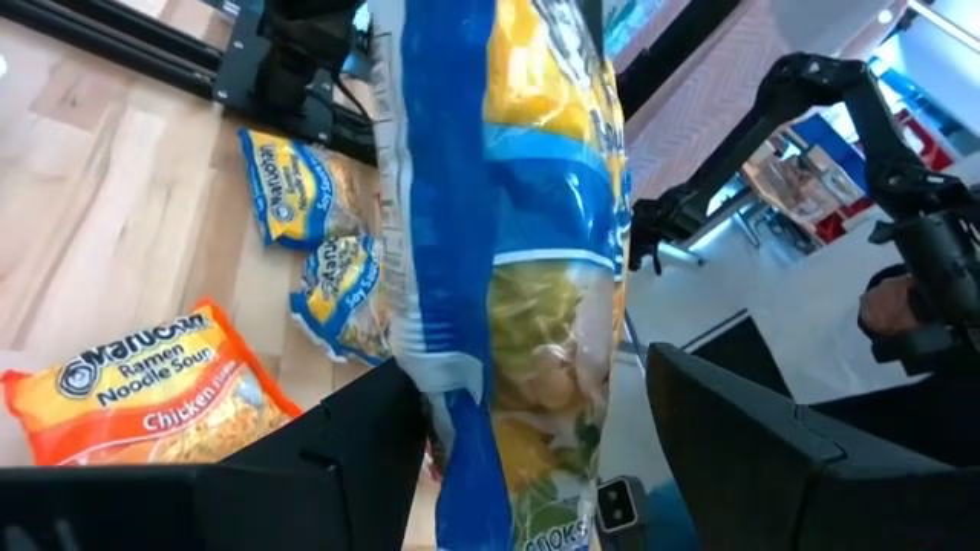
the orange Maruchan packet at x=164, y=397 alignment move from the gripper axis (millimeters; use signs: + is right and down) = (-213, 114)
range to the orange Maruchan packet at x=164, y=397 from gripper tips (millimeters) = 289
